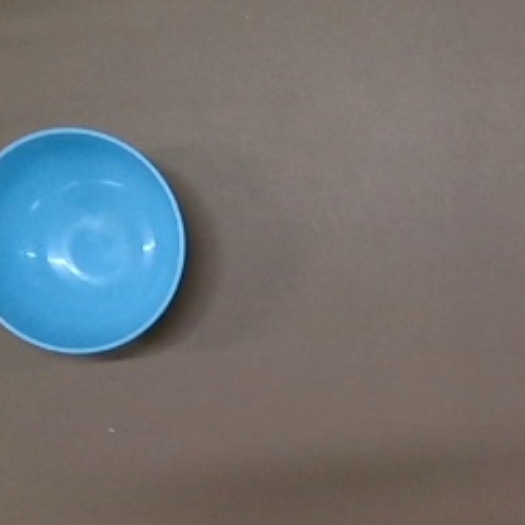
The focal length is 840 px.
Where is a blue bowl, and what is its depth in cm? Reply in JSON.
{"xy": [76, 240], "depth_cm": 54.9}
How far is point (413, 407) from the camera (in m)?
0.572
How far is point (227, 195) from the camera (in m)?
0.555
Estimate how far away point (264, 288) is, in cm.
56.3
